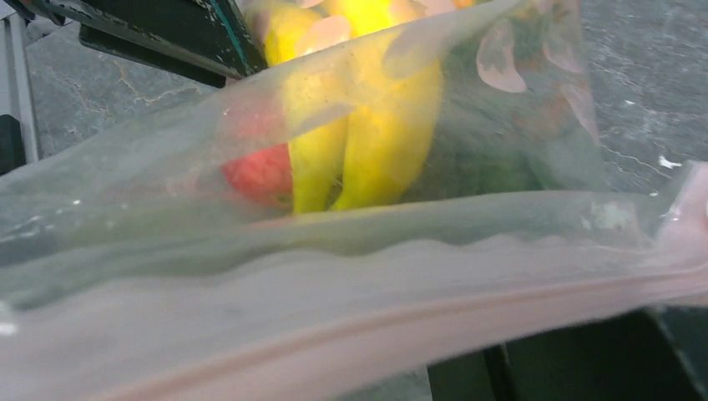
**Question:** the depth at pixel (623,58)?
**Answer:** 24 cm

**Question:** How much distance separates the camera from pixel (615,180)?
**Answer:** 20 cm

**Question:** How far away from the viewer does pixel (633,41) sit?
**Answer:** 25 cm

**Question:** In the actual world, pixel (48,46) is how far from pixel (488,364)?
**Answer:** 53 cm

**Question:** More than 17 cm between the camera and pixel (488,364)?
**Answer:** nope

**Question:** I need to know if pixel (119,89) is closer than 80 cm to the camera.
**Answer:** yep

